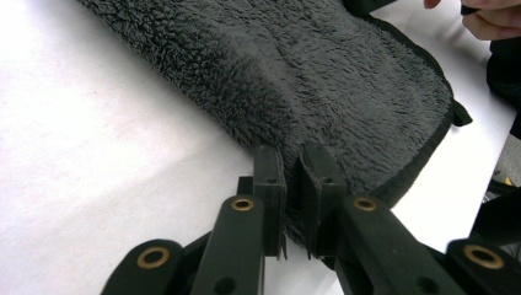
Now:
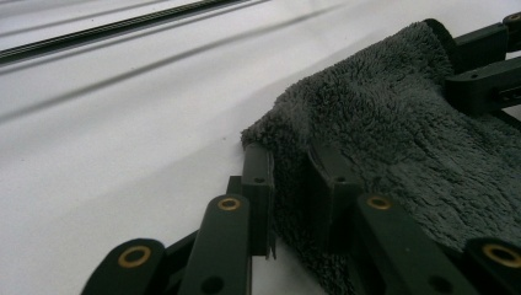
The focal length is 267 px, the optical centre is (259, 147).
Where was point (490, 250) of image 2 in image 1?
on the gripper
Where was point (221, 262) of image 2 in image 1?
on the gripper
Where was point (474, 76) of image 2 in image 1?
out of view
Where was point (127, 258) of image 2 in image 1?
on the gripper
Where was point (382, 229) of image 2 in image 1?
on the gripper
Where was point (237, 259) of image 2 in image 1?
on the gripper
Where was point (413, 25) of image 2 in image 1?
out of view
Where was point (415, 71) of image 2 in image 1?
out of view
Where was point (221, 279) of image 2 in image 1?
on the gripper
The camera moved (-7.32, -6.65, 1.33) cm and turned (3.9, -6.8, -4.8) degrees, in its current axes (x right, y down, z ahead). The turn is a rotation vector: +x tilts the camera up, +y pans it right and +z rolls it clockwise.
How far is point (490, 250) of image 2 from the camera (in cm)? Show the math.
Match in image 1: it moves with the camera, so can't triangulate
Depth by eye ≈ 5.3 cm
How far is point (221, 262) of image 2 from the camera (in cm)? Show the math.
Match in image 1: it moves with the camera, so can't triangulate
Depth by eye ≈ 5.0 cm
